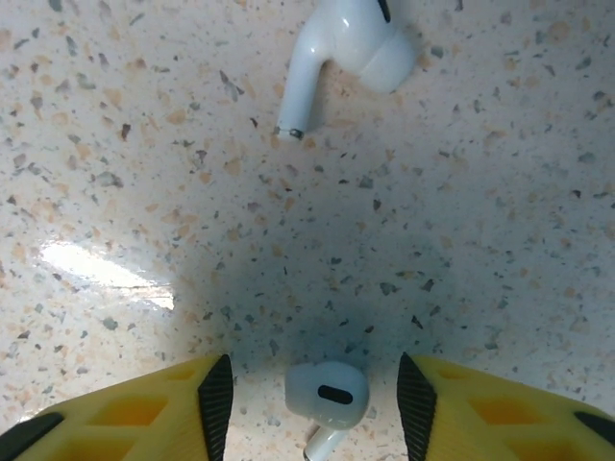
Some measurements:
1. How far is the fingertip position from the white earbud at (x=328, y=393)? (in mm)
The gap is 6 millimeters.
